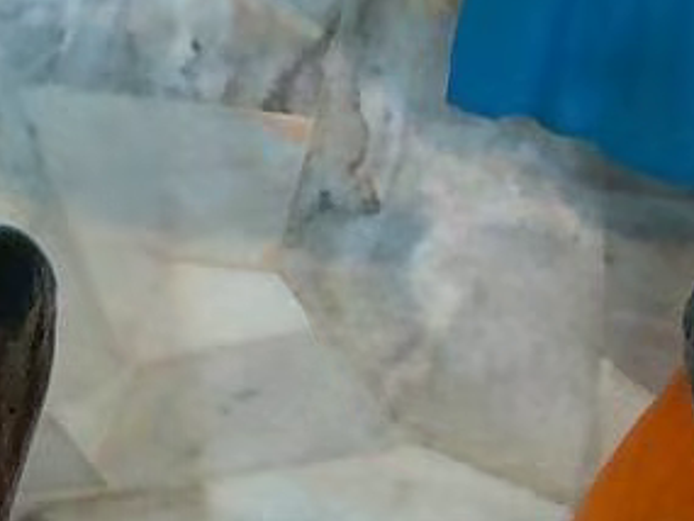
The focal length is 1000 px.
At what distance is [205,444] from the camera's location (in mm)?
824

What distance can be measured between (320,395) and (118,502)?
0.620ft

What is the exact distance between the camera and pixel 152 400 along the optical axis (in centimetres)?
84.4

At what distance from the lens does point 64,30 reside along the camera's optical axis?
1.116 metres

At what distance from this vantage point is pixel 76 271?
91.6 centimetres

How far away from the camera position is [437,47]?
109.7cm

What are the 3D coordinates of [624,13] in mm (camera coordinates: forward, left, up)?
(854, -241, 215)

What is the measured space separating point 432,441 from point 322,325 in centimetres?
14.4

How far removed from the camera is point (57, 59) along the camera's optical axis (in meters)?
1.085

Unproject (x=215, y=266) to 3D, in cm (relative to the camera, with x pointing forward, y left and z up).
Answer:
(92.0, 12.5, -0.5)

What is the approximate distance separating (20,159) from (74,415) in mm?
305

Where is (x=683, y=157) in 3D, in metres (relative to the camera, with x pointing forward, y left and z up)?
(0.887, -0.300, 0.093)

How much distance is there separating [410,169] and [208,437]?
0.341m

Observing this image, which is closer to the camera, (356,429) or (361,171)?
(356,429)

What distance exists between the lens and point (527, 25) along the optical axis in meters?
0.904

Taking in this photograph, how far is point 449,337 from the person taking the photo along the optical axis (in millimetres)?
879

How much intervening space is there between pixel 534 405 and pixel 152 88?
0.530 meters

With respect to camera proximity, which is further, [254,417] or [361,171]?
[361,171]

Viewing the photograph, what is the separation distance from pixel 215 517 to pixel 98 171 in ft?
1.263

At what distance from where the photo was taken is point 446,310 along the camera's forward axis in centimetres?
89.3
